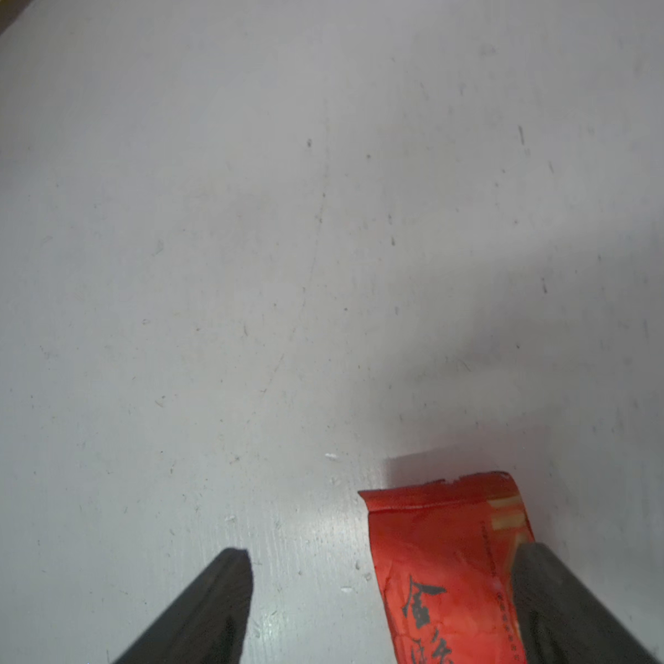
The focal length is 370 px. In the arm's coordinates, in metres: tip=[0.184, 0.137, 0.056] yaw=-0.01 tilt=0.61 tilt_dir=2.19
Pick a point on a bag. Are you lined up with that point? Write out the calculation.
Bag: pixel (444, 564)
Spot straight below the gripper: (392, 507)
Gap right in the image ≈ 0.017 m
Gap up in the image ≈ -0.013 m
Image right, in the arm's axes = (cos(yaw), sin(yaw)) = (cos(-0.01), sin(-0.01)) = (1.000, -0.010)
Image up, in the arm's axes = (-sin(yaw), cos(yaw)) = (0.010, 1.000)
Move = gap right * image right + gap up * image up = 0.017 * (1.000, -0.010) + (-0.013) * (0.010, 1.000) = (0.017, -0.013) m
Goal = tip + move = (0.184, 0.137) + (0.017, -0.013) = (0.201, 0.124) m
Length of the move = sqrt(0.017^2 + (-0.013)^2) = 0.021 m
Lined up (within 0.02 m)? 0.021 >= 0.02, so no
